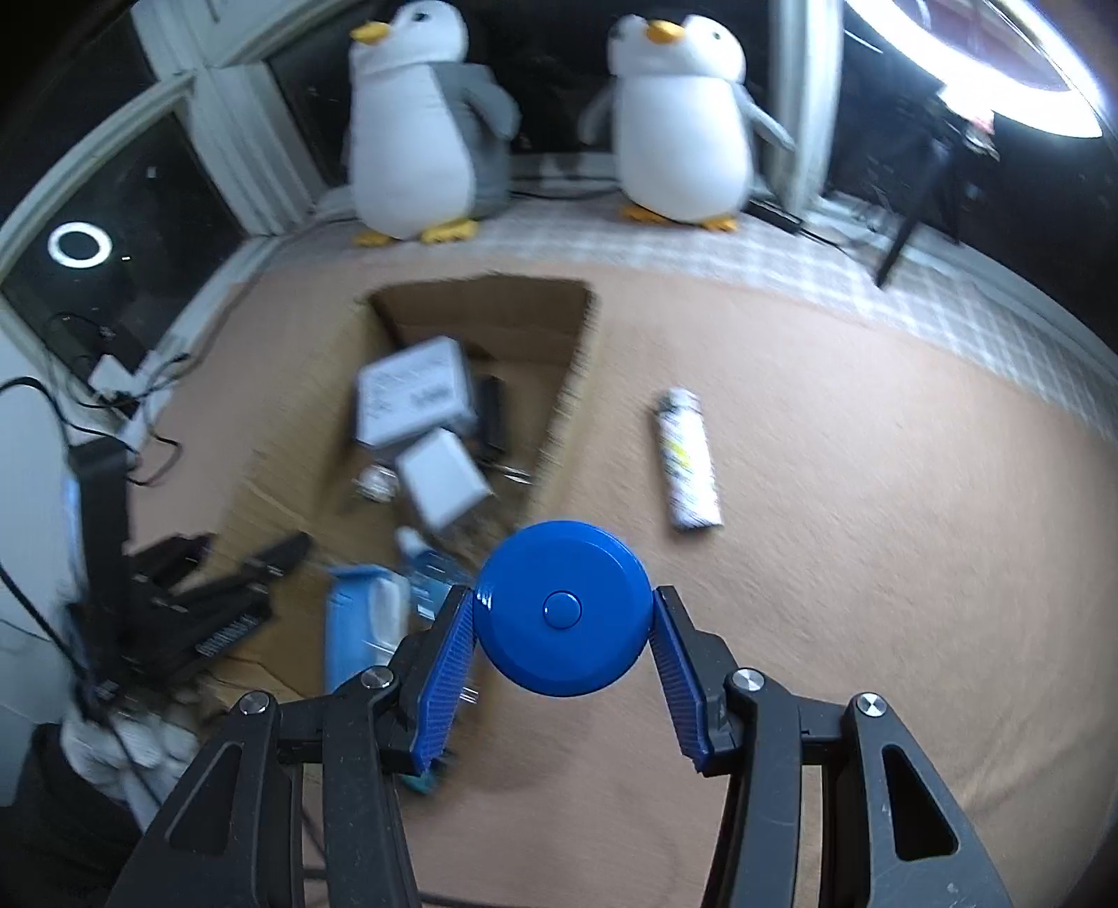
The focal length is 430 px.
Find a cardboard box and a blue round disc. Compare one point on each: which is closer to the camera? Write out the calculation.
Cardboard box: at (530, 332), depth: about 24.9 cm
Blue round disc: at (560, 600), depth: about 10.8 cm
Comparison: 10.8 < 24.9
Answer: blue round disc
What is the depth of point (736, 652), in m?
0.180
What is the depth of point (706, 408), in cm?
24.0
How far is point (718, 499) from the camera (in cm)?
21.4
